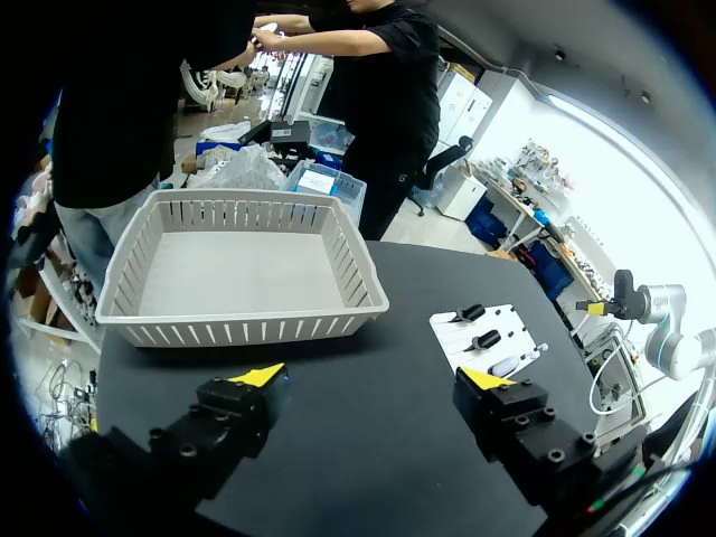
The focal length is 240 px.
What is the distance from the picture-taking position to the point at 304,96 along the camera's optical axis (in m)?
2.06

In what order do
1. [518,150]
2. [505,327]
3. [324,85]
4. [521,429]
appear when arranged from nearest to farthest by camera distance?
[521,429] → [505,327] → [324,85] → [518,150]

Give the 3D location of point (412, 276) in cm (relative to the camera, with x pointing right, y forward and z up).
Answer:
(7.4, 46.1, 0.9)

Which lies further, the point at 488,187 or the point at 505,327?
the point at 488,187

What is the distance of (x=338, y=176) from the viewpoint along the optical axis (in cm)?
73.7

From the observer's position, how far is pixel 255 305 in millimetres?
285

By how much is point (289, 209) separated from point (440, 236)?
2.28m

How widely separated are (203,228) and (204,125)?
3689 millimetres

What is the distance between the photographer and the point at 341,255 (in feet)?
1.20

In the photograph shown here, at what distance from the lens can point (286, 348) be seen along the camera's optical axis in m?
0.27

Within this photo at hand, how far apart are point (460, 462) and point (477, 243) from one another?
2943 mm

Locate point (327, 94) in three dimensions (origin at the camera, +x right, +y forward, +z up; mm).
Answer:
(-544, 2045, 2151)

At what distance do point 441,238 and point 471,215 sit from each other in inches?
40.40

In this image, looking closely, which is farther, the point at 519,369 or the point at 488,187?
the point at 488,187

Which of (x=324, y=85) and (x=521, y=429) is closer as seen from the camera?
(x=521, y=429)

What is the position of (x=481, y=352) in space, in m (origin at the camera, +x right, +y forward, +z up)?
(0.192, 0.379, -0.128)

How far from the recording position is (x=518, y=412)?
0.205 feet

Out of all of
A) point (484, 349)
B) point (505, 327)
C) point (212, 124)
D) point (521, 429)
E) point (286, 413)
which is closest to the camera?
point (521, 429)

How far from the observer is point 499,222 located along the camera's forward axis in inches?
111.99

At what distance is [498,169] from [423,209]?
5.147 ft

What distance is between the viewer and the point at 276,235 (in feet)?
1.28

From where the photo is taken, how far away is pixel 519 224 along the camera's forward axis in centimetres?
251.9

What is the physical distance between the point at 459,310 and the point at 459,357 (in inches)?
3.29
